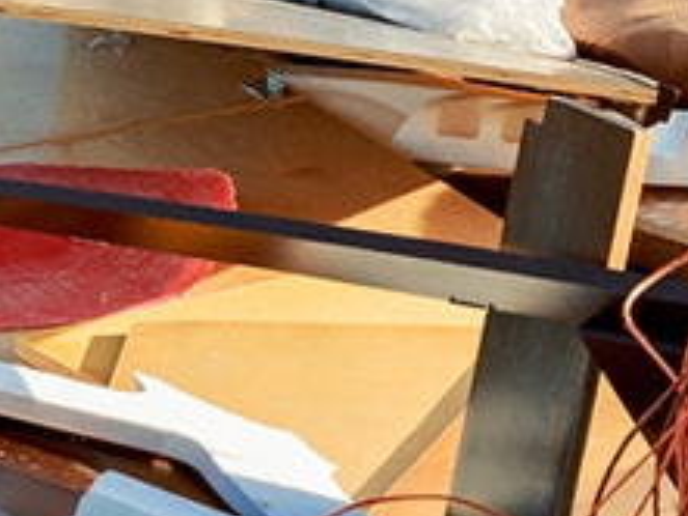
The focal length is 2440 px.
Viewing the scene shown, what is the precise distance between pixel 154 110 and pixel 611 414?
1.09m

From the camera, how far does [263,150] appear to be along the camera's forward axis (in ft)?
11.6

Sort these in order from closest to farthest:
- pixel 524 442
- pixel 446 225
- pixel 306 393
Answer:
pixel 524 442
pixel 306 393
pixel 446 225

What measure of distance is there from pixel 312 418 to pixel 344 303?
0.33m

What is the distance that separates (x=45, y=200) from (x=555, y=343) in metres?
0.49

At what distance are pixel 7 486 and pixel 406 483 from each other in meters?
0.66

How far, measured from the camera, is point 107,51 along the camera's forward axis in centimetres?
363

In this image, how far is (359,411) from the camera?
2.75 meters

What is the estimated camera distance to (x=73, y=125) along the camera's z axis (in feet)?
11.5

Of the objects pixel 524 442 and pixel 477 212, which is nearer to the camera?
pixel 524 442

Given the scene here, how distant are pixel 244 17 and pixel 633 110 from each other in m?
0.55

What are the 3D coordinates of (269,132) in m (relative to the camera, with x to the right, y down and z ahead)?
(-0.11, -0.18, 3.56)

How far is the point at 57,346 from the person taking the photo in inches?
111

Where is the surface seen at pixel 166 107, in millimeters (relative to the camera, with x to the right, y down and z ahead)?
(-260, -221, 3578)

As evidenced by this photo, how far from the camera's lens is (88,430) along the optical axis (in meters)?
2.23

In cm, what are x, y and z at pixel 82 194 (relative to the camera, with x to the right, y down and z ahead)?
(-23, -6, 214)

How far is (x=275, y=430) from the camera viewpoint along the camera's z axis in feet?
8.27

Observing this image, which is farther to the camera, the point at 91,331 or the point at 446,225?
the point at 446,225

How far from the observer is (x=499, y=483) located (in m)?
2.02

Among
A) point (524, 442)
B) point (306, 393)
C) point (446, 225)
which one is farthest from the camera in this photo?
point (446, 225)

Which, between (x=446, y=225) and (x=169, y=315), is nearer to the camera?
(x=169, y=315)

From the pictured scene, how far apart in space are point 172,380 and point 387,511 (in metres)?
0.40

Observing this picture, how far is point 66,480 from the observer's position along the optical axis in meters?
2.14
